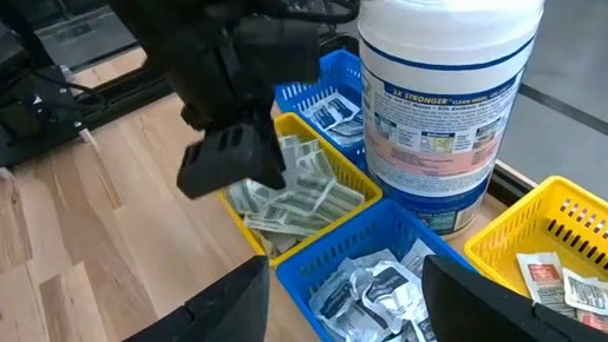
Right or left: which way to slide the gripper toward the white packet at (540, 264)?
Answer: Right
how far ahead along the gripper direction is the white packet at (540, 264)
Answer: 18.0 cm
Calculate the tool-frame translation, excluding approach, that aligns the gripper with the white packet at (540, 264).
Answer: 17.4 cm to the right, then 10.1 cm down
